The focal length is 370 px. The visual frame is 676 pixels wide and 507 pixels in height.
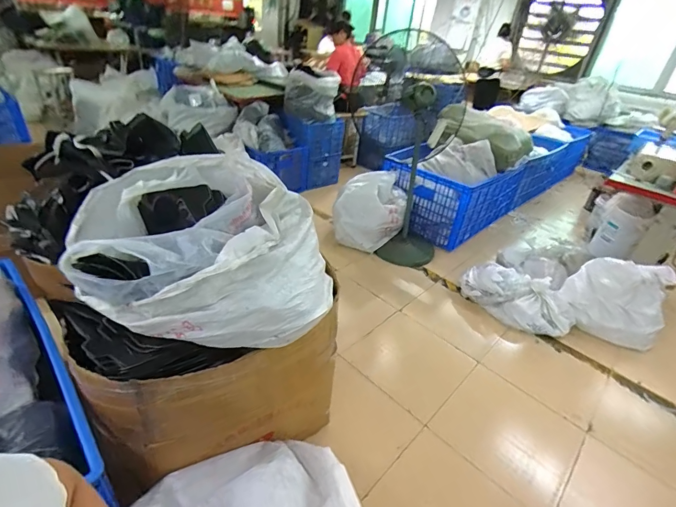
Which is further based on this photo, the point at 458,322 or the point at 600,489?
the point at 458,322

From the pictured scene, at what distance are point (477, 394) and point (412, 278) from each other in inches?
35.09

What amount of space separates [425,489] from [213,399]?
834 millimetres

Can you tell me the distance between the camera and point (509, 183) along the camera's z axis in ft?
8.779

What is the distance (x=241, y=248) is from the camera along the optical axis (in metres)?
0.805

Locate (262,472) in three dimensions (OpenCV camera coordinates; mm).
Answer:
(-192, 559, 933)

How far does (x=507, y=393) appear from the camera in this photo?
1631 mm

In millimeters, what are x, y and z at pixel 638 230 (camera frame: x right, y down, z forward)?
(1677, -127, 2036)

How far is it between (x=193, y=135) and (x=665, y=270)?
222.3 centimetres

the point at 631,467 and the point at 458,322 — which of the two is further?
the point at 458,322

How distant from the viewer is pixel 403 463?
4.424 feet

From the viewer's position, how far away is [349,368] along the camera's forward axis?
64.46 inches

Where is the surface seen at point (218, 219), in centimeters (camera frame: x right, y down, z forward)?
(-30.1, -8.5, 91.9)

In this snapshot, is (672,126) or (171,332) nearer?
(171,332)

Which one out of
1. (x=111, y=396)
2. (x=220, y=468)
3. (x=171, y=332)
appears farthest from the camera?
(x=220, y=468)

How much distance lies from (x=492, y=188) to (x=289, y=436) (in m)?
2.043

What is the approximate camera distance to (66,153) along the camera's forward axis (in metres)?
1.158

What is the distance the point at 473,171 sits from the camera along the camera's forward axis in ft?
8.222

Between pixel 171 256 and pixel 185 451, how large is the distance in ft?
1.989

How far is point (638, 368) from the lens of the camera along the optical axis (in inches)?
70.29

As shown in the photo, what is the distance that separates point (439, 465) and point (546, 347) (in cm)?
93.0

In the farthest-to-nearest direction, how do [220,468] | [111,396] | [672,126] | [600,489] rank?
[672,126] > [600,489] > [220,468] > [111,396]

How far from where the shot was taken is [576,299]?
1.934 m
